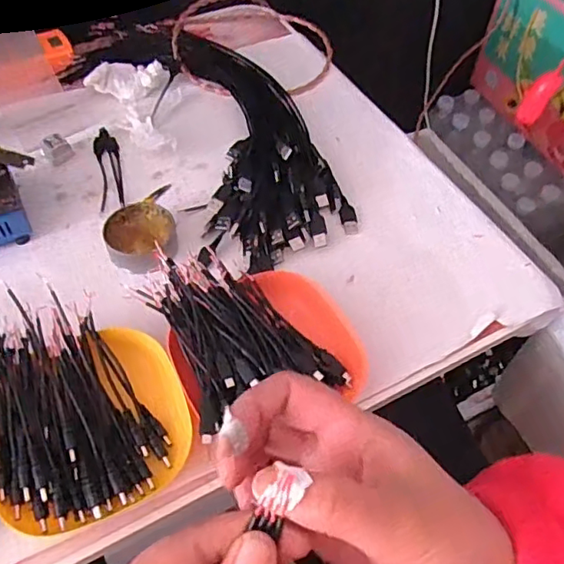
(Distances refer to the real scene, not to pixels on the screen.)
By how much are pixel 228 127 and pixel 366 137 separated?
15.3 centimetres

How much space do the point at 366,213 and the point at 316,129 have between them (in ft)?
0.443

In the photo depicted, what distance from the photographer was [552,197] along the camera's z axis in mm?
965

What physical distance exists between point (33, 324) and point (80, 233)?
130 mm

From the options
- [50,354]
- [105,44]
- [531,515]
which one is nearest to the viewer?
[531,515]

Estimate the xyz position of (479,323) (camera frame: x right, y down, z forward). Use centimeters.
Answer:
(16.8, 3.6, 48.4)

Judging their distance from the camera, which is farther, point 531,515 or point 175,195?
point 175,195

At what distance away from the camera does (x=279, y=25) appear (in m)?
0.762

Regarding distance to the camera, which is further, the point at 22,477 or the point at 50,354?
the point at 50,354

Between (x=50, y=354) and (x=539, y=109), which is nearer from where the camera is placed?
(x=50, y=354)

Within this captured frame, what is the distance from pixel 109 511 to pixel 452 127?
96.3cm

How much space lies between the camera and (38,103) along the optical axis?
0.636m

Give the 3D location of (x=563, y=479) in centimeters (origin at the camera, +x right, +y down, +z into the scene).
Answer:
(12.4, 8.7, 25.0)

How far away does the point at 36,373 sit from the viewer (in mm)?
421

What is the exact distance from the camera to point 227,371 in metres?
0.417

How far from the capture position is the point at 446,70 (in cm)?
102.1

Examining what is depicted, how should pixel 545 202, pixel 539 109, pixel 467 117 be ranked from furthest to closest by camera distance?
pixel 467 117
pixel 545 202
pixel 539 109

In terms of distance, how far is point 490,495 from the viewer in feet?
0.825

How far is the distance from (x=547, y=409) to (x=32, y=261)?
0.542 m

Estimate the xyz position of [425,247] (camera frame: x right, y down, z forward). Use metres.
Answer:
(0.136, -0.032, 0.539)

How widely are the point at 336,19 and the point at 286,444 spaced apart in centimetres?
78.7

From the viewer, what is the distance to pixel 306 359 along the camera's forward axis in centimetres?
43.5

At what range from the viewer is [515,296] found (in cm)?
50.0
